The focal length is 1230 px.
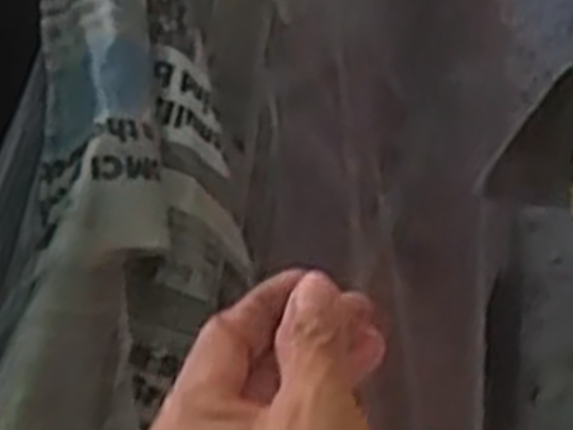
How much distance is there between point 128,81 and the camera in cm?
59.1

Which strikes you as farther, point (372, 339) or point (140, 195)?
point (140, 195)

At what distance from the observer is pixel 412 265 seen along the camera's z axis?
92.3 cm

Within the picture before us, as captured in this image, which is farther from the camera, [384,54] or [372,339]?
[384,54]

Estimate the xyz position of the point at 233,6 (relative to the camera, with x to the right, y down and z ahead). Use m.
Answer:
(-0.031, -0.126, 0.752)

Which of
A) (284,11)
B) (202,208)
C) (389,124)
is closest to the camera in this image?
(202,208)

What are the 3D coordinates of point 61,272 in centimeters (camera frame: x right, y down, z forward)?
(-10.0, 2.6, 56.1)

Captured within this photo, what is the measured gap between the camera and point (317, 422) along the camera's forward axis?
37.4 centimetres

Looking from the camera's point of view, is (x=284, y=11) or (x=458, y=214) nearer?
(x=284, y=11)

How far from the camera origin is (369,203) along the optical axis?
0.883 meters

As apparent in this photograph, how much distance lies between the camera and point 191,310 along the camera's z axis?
25.12 inches

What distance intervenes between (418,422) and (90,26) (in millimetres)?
474

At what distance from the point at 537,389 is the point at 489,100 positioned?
964 millimetres

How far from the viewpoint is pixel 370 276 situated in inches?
34.65

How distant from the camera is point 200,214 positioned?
2.147 ft

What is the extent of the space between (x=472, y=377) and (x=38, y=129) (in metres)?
0.494

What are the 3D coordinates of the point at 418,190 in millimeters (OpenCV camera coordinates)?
(101, -19, 932)

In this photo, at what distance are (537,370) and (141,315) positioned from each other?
4.411ft

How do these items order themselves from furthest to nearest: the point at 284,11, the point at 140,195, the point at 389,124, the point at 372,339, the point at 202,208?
the point at 389,124 > the point at 284,11 > the point at 202,208 > the point at 140,195 > the point at 372,339

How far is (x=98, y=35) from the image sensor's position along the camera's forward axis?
0.592 m

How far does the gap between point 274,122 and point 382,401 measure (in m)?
0.259

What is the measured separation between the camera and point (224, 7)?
2.436ft

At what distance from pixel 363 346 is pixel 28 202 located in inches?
8.13
